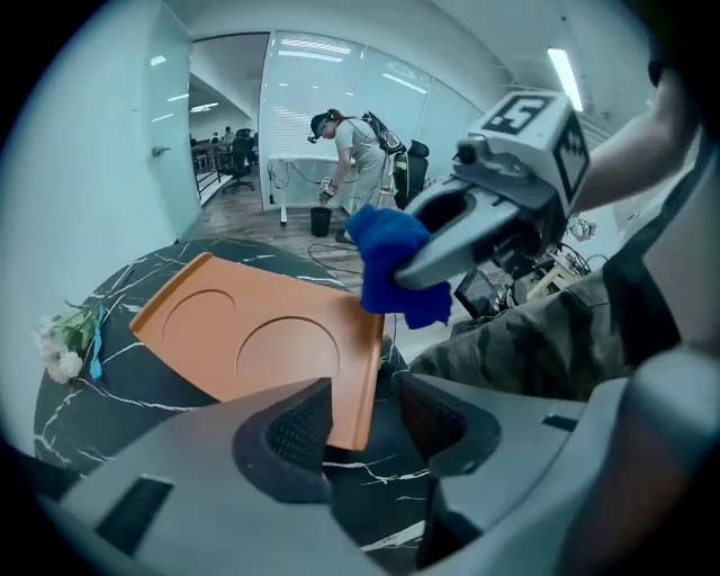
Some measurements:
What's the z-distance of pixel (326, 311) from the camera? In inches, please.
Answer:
I'd estimate 5.9 inches.
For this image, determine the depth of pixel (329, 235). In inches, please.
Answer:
Approximately 70.2 inches.
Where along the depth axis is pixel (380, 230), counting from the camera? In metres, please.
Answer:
I'd say 0.109 metres.
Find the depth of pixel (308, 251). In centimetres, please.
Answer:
Around 154.9 centimetres.
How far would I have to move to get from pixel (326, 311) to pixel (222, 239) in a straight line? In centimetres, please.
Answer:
38.3 centimetres or so.
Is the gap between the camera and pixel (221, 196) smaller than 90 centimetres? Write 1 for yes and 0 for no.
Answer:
0
